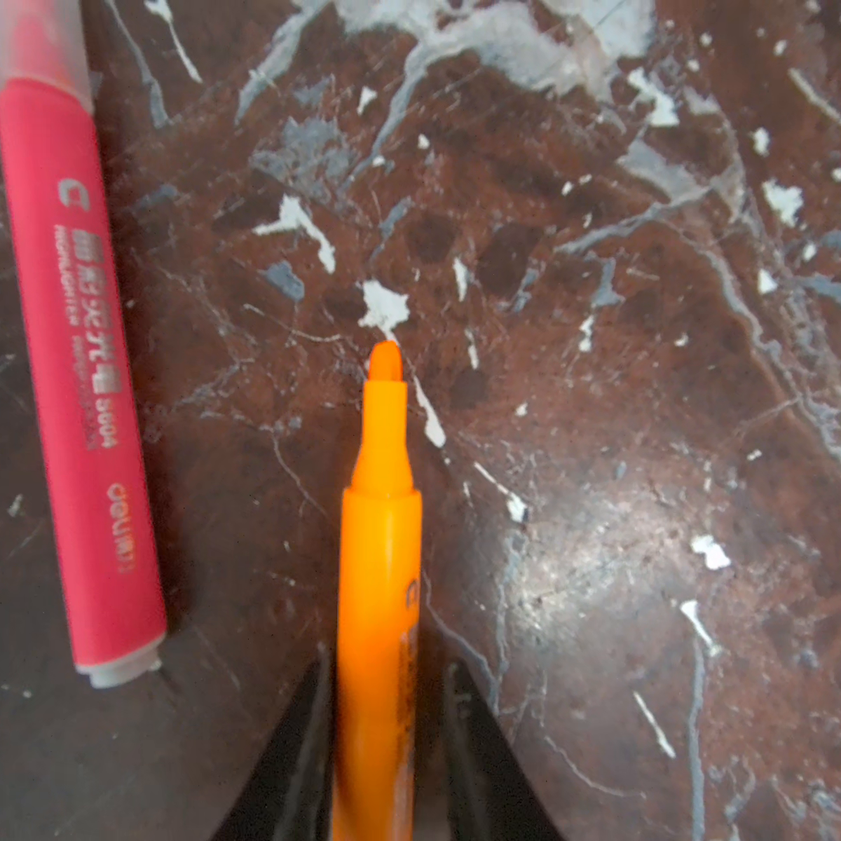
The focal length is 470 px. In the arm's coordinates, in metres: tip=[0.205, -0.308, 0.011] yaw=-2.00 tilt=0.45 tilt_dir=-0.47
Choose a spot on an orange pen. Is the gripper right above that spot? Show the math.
Orange pen: at (383, 503)
Where the gripper would land: (388, 684)
Gap right in the image ~ -0.001 m
Gap up in the image ~ 0.037 m
Image right, in the arm's axes = (cos(yaw), sin(yaw)) = (cos(-2.00), sin(-2.00)) = (-0.416, -0.909)
Image up, in the arm's axes = (-sin(yaw), cos(yaw)) = (0.909, -0.416)
Move = gap right * image right + gap up * image up = -0.001 * (-0.416, -0.909) + 0.037 * (0.909, -0.416) = (0.034, -0.014) m
Goal = tip + move = (0.205, -0.308) + (0.034, -0.014) = (0.239, -0.322) m
Distance to move = sqrt(0.034**2 + (-0.014)**2) = 0.037 m
Lined up (within 0.02 m)? 0.037 >= 0.02, so no
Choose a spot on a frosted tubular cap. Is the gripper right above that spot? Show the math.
Frosted tubular cap: at (33, 30)
Where the gripper would land: (388, 684)
Gap right in the image ~ -0.062 m
Gap up in the image ~ 0.114 m
Image right, in the arm's axes = (cos(yaw), sin(yaw)) = (cos(-2.00), sin(-2.00)) = (-0.416, -0.909)
Image up, in the arm's axes = (-sin(yaw), cos(yaw)) = (0.909, -0.416)
Move = gap right * image right + gap up * image up = -0.062 * (-0.416, -0.909) + 0.114 * (0.909, -0.416) = (0.129, 0.009) m
Goal = tip + move = (0.205, -0.308) + (0.129, 0.009) = (0.334, -0.299) m
Distance to move = sqrt(0.129**2 + 0.009**2) = 0.129 m
Lined up (within 0.02 m)? 0.129 >= 0.02, so no
